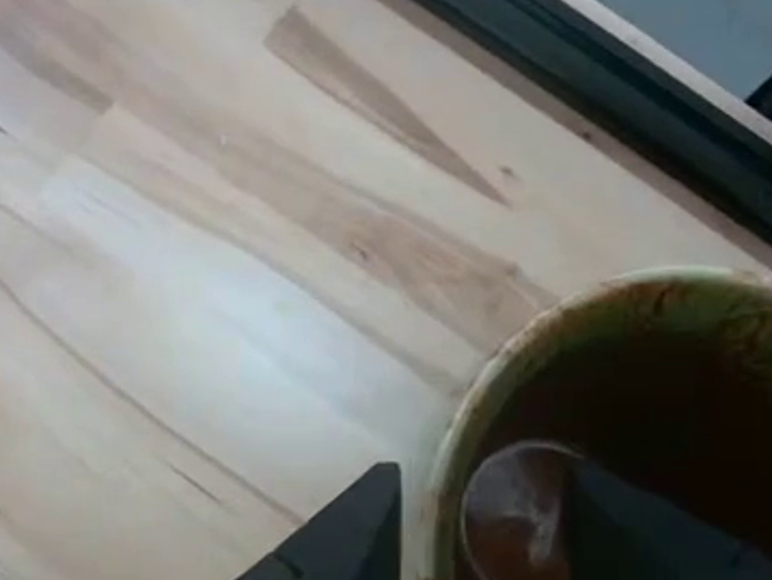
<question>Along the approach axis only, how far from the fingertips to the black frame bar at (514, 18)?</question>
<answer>about 18.2 cm</answer>
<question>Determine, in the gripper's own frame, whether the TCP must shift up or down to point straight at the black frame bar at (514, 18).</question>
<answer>up</answer>
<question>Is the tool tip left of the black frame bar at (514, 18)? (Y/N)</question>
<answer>Y</answer>
